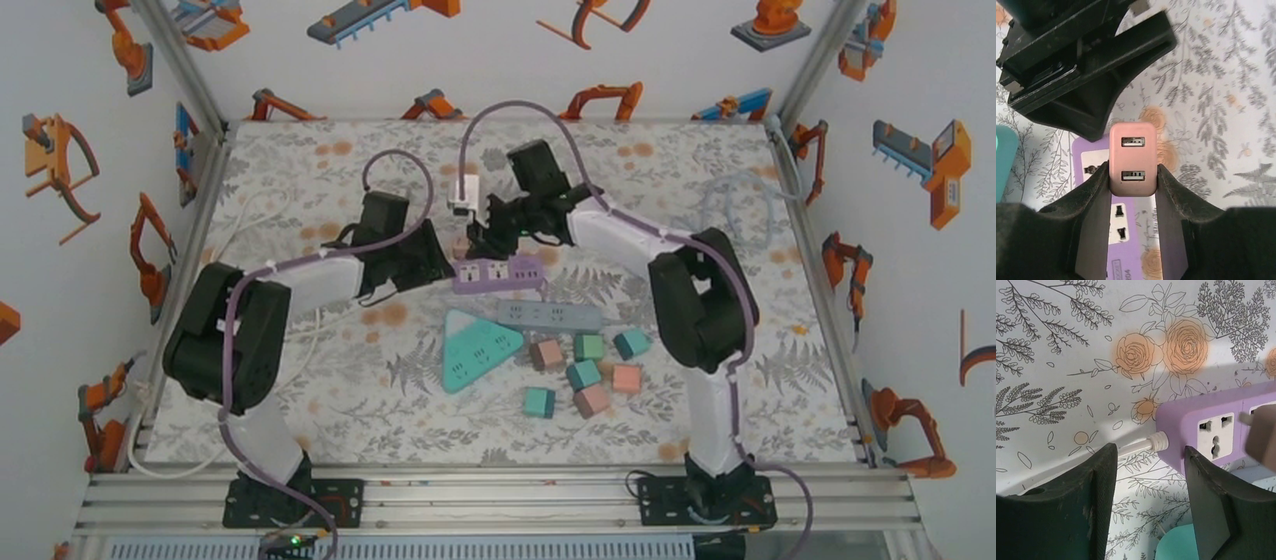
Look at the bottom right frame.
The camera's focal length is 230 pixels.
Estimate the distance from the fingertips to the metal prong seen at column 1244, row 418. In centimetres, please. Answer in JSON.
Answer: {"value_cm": 7.1}
